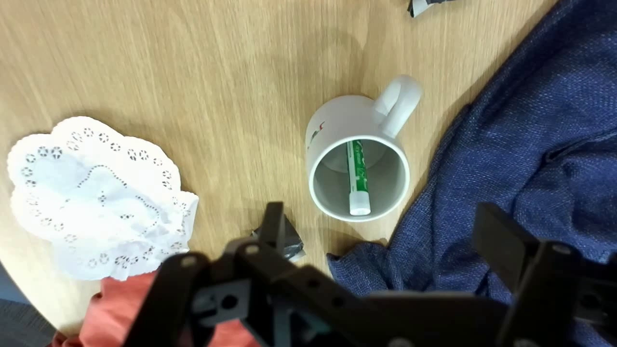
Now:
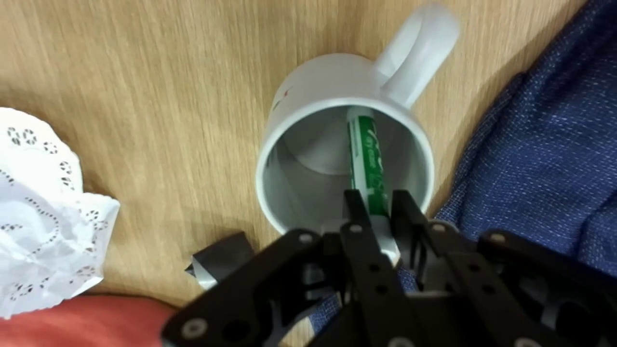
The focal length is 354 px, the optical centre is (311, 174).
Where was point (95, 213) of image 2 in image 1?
[184, 204]
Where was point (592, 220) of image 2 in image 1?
[518, 197]
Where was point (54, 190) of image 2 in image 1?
[156, 190]
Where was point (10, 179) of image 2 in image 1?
[124, 183]
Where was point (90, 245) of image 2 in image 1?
[180, 227]
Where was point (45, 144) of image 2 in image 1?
[154, 160]
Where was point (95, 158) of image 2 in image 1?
[184, 167]
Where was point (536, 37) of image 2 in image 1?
[476, 81]
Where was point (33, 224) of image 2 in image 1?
[141, 214]
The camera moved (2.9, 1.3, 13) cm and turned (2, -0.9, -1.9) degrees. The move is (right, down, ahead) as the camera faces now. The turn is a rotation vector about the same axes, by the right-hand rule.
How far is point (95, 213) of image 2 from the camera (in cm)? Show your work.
In image 1: (184, 204)
Lens distortion: small
Corrected for the turn = (184, 204) rotated by (-2, 0.9, 1.9) degrees = (189, 212)
Parallax in x = 189 - 95 = 94 px
Pixels from centre = 189 - 311 = -122 px
Depth = (focal length * move right - pixels from centre * move ahead) / parallax = (354 * 2.9 - (-122) * 13) / 94 = (1026.6 - (-1586)) / 94 = 2612.6 / 94 = 27.8 cm
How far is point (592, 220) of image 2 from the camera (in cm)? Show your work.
In image 1: (518, 197)
Lens distortion: small
Corrected for the turn = (518, 197) rotated by (-2, 0.9, 1.9) degrees = (525, 217)
Parallax in x = 525 - 592 = -67 px
Pixels from centre = 525 - 311 = 214 px
Depth = (focal length * move right - pixels from centre * move ahead) / parallax = (354 * 2.9 - 214 * 13) / (-67) = (1026.6 - 2782) / (-67) = -1755.4 / (-67) = 26.2 cm
